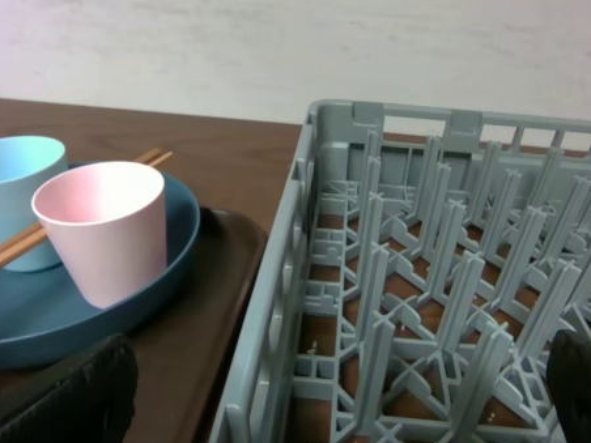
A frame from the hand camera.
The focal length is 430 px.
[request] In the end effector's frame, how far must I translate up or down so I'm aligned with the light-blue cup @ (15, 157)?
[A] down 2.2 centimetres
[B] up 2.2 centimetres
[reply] A
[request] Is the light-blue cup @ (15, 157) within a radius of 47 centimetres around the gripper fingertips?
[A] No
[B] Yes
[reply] B
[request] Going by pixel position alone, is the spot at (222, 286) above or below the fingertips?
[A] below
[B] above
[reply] B
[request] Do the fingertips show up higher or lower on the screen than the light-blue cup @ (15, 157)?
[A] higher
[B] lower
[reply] B
